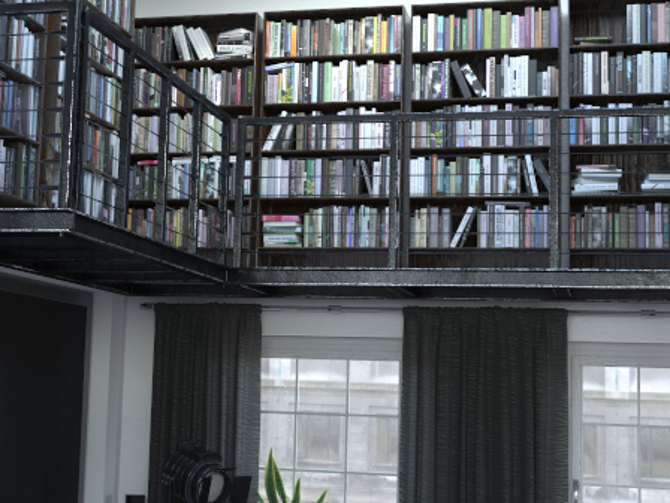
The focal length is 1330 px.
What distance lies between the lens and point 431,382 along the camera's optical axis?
7.76 m

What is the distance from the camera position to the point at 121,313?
820cm

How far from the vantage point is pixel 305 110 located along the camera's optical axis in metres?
8.06

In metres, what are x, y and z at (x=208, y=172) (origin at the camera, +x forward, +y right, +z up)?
(7.98, -0.77, 0.48)

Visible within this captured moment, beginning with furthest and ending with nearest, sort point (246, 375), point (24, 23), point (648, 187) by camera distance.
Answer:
1. point (246, 375)
2. point (648, 187)
3. point (24, 23)

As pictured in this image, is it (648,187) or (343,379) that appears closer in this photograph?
(648,187)

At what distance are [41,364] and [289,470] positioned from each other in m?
1.72

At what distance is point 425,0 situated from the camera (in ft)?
26.7

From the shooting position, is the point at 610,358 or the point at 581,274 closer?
the point at 581,274

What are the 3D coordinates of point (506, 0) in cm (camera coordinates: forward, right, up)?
(773, 99, 145)

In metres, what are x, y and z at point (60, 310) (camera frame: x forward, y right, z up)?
(7.56, -1.58, -0.34)

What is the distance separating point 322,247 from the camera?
778 centimetres

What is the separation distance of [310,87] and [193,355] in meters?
1.77

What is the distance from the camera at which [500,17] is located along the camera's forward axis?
25.5ft

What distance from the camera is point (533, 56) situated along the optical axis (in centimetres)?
783

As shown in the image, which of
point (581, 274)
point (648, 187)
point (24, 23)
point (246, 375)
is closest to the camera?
point (24, 23)

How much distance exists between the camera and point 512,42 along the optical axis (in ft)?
25.3

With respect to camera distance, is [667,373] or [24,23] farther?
[667,373]

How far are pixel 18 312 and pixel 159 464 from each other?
1510 millimetres

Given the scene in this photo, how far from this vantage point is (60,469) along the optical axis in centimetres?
757

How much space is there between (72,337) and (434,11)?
2.89 metres

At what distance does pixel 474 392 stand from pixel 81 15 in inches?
139

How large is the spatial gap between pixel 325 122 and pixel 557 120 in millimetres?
1224
